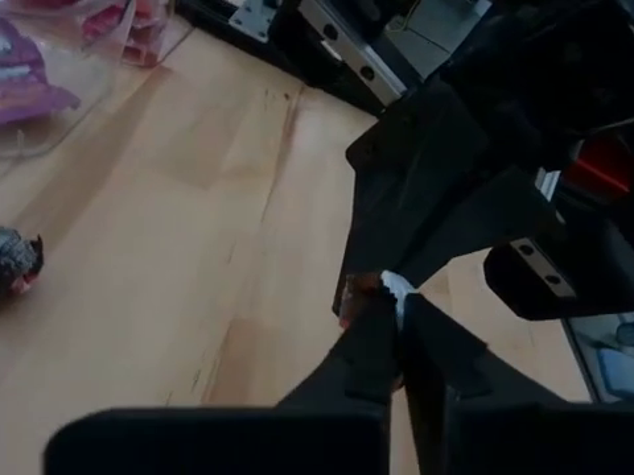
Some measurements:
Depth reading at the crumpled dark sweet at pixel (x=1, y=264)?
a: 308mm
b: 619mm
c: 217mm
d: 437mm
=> c
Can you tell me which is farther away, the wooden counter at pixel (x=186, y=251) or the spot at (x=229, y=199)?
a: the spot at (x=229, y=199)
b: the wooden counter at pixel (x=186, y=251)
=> a
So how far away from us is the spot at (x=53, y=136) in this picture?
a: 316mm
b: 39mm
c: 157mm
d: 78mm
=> a
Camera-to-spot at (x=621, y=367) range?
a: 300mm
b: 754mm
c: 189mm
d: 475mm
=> b
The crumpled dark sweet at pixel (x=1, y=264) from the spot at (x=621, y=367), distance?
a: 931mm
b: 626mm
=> a
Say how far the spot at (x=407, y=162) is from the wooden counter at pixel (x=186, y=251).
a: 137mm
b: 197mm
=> b
